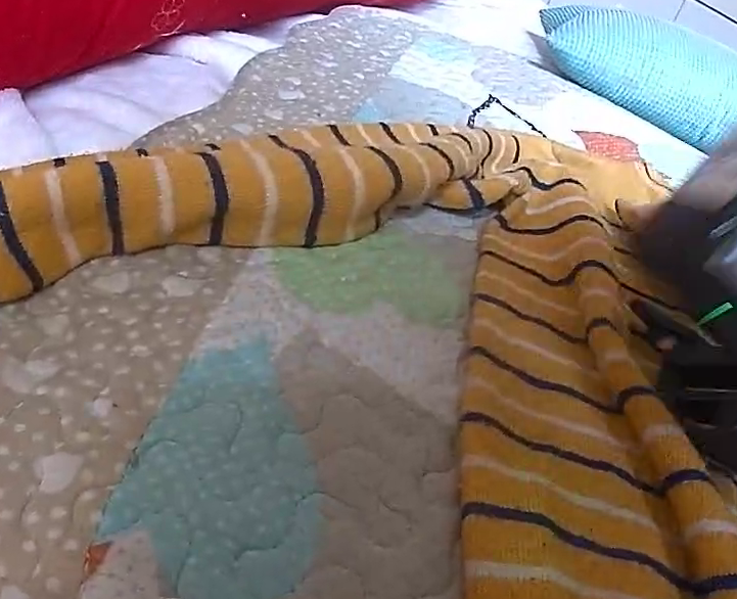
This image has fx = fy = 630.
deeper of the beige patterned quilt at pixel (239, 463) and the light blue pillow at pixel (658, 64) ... the light blue pillow
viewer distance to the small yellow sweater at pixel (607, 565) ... 16.3 cm
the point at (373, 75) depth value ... 50.4 cm
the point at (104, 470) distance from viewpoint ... 15.8 cm
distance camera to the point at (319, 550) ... 15.5 cm
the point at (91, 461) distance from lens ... 15.9 cm
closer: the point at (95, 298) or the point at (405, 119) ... the point at (95, 298)
